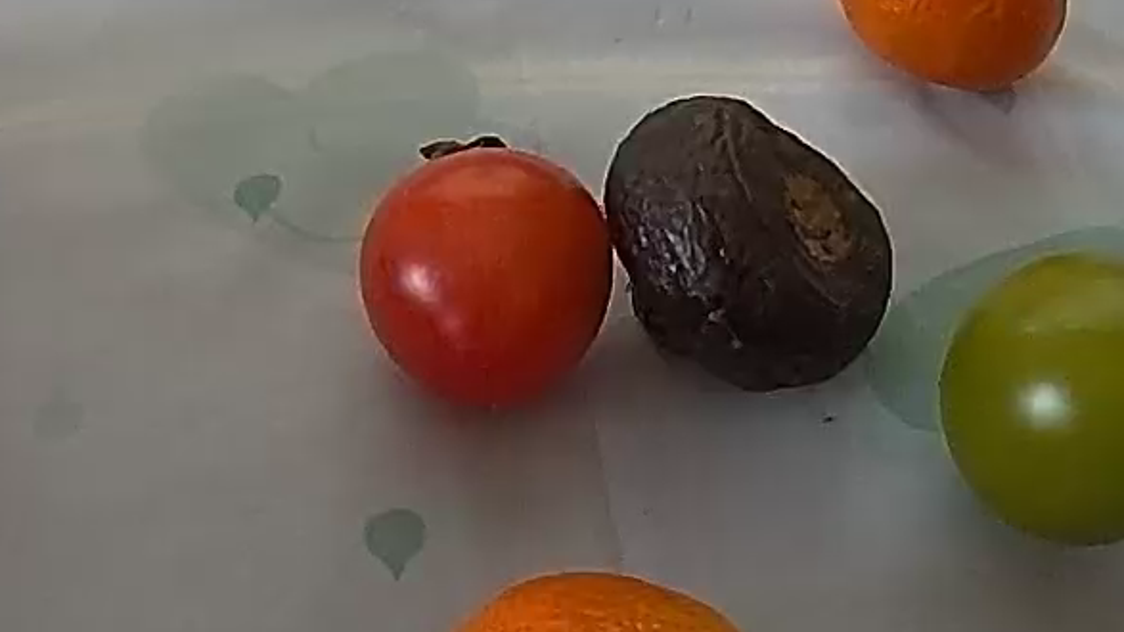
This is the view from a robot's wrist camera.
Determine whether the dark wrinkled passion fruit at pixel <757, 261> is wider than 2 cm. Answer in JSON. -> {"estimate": true}
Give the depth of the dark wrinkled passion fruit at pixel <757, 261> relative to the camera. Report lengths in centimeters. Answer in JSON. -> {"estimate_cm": 13.6}
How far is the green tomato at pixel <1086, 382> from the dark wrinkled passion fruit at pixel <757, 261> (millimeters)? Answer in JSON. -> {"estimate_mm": 40}
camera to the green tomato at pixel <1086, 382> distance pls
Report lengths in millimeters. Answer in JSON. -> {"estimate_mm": 123}
